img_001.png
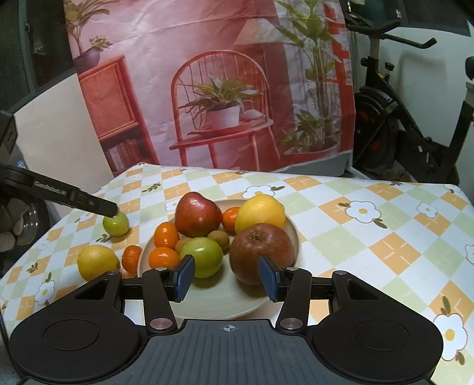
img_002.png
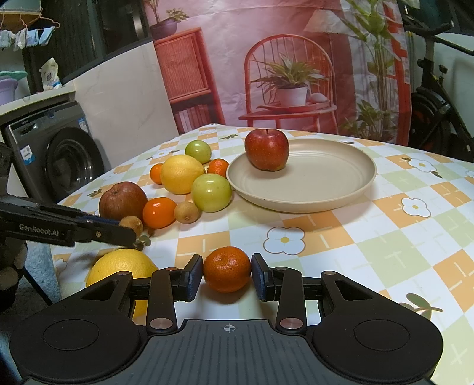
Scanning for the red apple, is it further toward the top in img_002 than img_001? Yes
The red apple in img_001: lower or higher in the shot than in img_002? Lower
